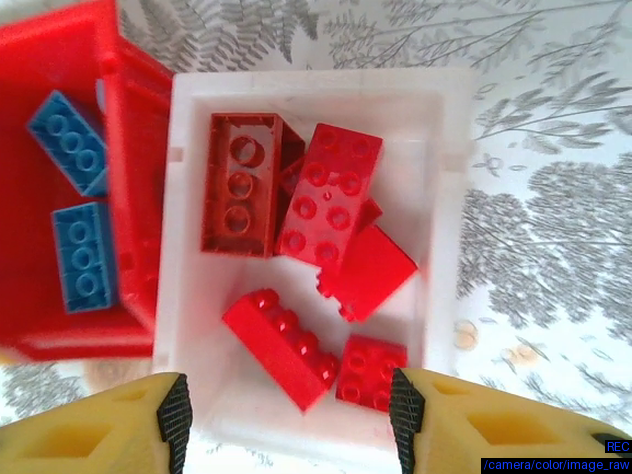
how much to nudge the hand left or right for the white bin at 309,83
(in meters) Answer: Right by 0.009 m.
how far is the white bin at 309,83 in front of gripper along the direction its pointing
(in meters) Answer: 0.108 m.
